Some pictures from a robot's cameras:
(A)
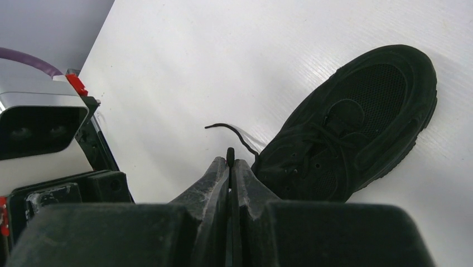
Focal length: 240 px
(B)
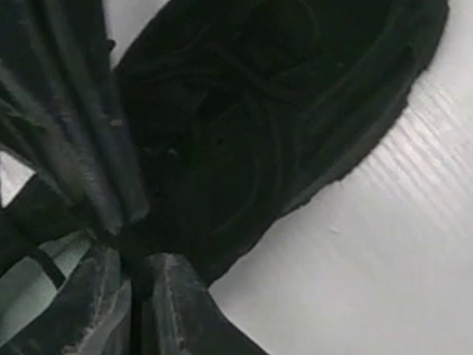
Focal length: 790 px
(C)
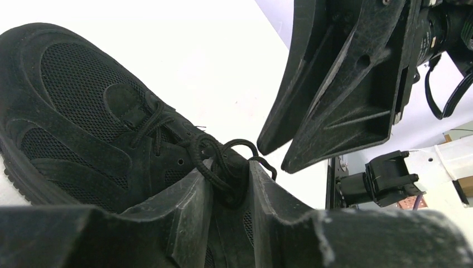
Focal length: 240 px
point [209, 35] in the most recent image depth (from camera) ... 38 cm.
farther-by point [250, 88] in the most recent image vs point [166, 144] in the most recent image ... 25 cm.
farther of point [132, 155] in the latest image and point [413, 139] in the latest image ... Point [413, 139] in the latest image.
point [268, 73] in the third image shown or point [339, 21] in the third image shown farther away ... Point [268, 73] in the third image shown.
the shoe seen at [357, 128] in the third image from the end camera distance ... 19 cm.
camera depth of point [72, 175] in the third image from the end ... 16 cm.
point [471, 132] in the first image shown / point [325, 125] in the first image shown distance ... 12 cm.
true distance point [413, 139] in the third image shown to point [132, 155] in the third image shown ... 83 cm.
